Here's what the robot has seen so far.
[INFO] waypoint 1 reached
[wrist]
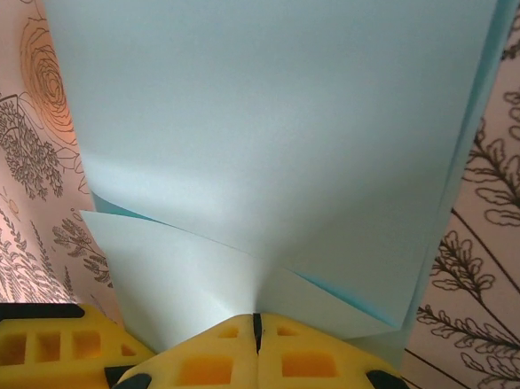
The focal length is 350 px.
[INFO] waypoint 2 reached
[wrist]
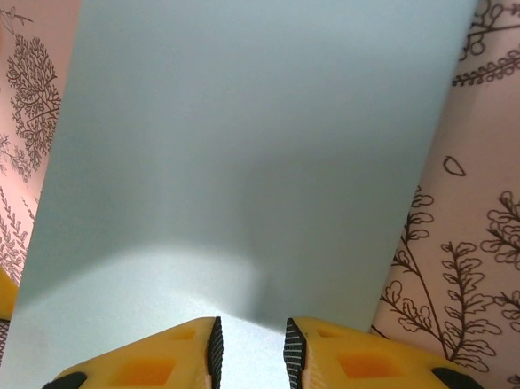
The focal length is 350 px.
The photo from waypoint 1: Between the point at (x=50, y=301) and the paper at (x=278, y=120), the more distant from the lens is the point at (x=50, y=301).
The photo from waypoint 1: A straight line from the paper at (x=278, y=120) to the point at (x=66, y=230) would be 12cm long.
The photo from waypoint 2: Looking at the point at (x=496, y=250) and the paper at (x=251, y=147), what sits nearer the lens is the point at (x=496, y=250).
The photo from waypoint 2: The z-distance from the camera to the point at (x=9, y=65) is 15cm.
